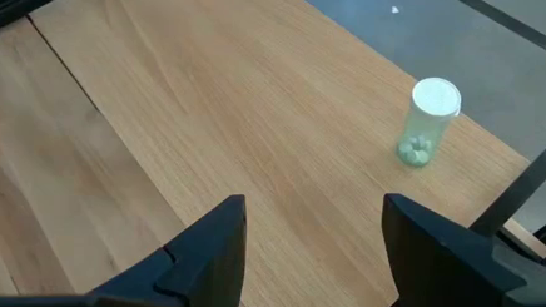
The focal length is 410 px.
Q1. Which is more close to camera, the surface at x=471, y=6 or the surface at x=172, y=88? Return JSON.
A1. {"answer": "surface at x=172, y=88"}

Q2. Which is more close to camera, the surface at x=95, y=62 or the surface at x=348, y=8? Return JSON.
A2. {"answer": "surface at x=95, y=62"}

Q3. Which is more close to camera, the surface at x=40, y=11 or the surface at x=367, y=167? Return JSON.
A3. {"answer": "surface at x=367, y=167"}

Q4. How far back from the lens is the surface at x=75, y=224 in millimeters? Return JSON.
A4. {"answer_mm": 427}

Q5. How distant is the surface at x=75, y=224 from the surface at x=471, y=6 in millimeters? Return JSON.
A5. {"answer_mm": 1860}

